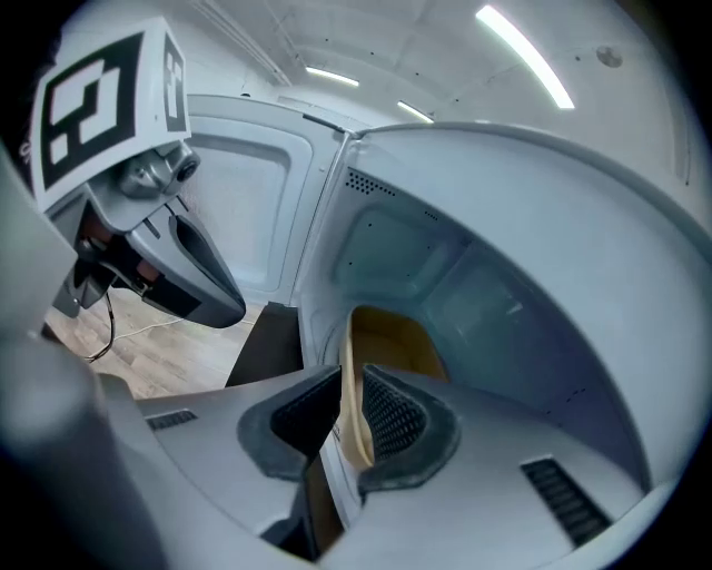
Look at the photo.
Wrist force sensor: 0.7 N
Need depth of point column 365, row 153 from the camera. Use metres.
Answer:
0.111 m
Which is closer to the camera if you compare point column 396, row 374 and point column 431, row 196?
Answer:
Point column 431, row 196
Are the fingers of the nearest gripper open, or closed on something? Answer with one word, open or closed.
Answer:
Closed
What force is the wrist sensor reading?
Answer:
The wrist force sensor reads 0.7 N.
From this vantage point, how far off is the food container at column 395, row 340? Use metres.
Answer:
0.219 m
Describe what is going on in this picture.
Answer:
A gripper is holding the rim of a tan container at the opening of a pale microwave-like appliance whose door is open. Another robot gripper with a black-and-white marker on it is at the left. A wood-look floor and bright ceiling lights are visible in the background.
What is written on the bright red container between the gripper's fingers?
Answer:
The container is tan, not red.
